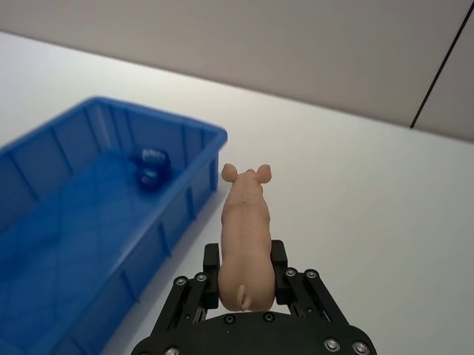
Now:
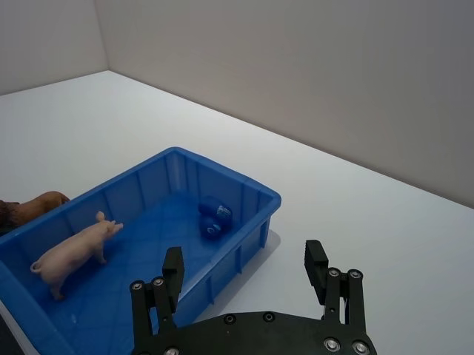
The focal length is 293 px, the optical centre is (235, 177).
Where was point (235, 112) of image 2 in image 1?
[162, 63]
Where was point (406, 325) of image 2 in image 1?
[366, 238]
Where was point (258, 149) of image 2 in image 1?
[194, 97]
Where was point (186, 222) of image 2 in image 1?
[124, 181]
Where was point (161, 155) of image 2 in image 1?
[79, 107]
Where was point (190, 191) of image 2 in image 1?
[124, 146]
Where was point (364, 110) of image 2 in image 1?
[299, 41]
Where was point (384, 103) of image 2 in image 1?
[317, 30]
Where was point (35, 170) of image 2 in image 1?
out of view
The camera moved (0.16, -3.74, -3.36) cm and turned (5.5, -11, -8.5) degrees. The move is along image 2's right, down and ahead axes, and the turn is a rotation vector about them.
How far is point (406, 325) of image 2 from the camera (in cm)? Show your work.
Match in image 1: (366, 238)
Lens distortion: small
With the camera's turn undone = (366, 238) rotated by (-5.5, 11, 8.5) degrees = (431, 303)
Shift in x = 431 - 406 = 25 px
Pixels from centre = 431 - 235 = 196 px
Depth = (focal length * move right - pixels from centre * move ahead) / shift = (293 * 0.16 - 196 * (-3.36)) / 25 = (46.88 - (-658.56)) / 25 = 705.44 / 25 = 28.2 cm
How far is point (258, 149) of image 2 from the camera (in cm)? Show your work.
Match in image 1: (194, 97)
Lens distortion: small
With the camera's turn undone = (194, 97) rotated by (-5.5, 11, 8.5) degrees = (261, 126)
Shift in y = 126 - 149 = -23 px
Pixels from centre = 126 - 177 = -51 px
Depth = (focal length * move down - pixels from centre * move ahead) / shift = (293 * (-3.74) - (-51) * (-3.36)) / (-23) = (-1095.82 - 171.36) / (-23) = -1267.18 / (-23) = 55.1 cm
